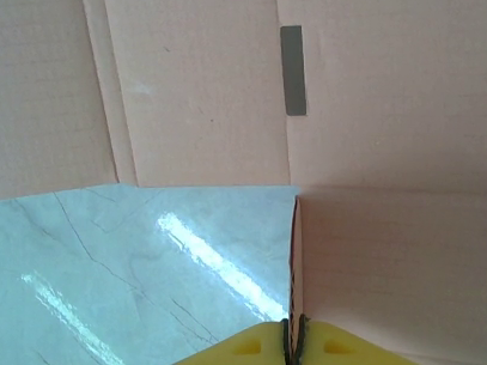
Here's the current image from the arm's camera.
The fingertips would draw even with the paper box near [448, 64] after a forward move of 28 millimeters.
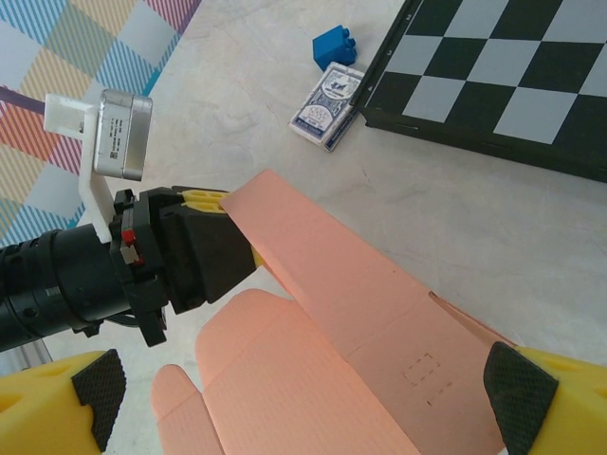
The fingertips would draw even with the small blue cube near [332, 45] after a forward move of 397 millimeters.
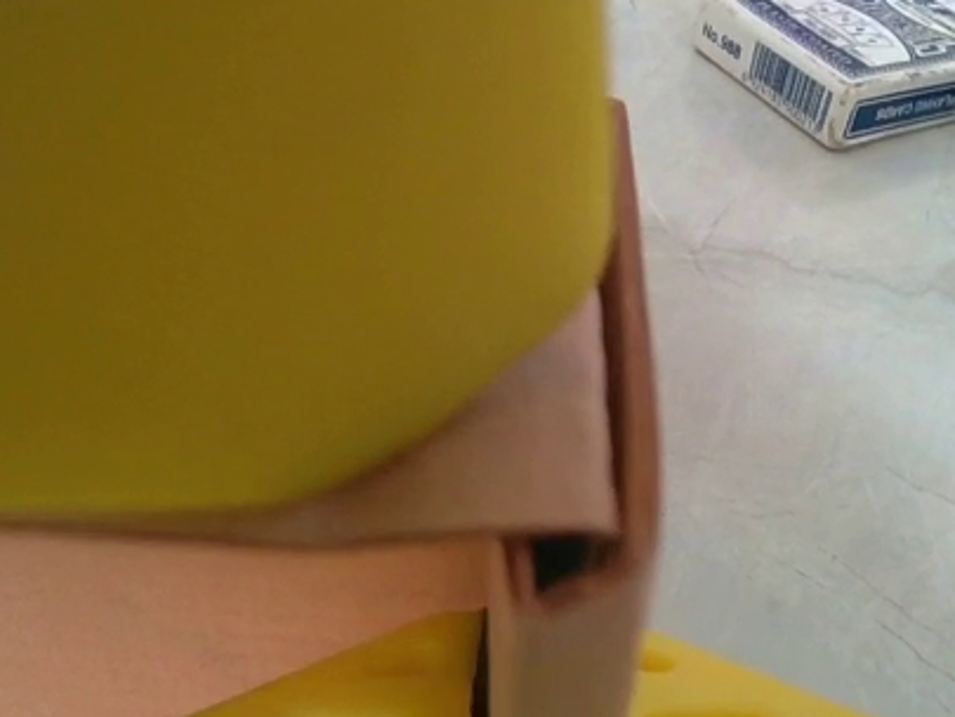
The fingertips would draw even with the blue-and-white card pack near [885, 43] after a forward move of 199 millimeters.
